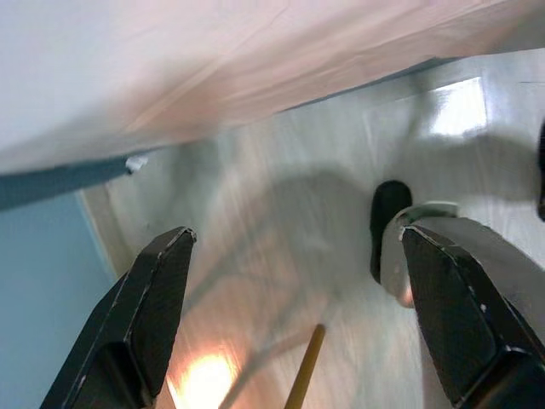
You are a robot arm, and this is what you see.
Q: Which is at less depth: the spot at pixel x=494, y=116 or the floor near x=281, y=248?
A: The spot at pixel x=494, y=116.
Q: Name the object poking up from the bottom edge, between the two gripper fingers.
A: a thin tan stick
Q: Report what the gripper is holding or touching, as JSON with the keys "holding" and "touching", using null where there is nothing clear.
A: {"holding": null, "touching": null}
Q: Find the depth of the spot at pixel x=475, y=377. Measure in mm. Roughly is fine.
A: About 71 mm.
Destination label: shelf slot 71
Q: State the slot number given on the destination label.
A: 71
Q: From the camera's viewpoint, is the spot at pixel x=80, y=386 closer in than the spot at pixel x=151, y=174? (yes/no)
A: Yes.
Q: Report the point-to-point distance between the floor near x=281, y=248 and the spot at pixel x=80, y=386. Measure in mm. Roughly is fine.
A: About 640 mm.
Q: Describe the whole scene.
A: The camera looks down at a pale, shiny wood-look floor with bright reflections and shadows, between two black gripper fingers. Pale, pinkish-white fabric stretches across the top, and a blue surface is at the left. A thin tan stick pokes in from the bottom, and a grey-white rounded object with a dark shape beside it is at the right.
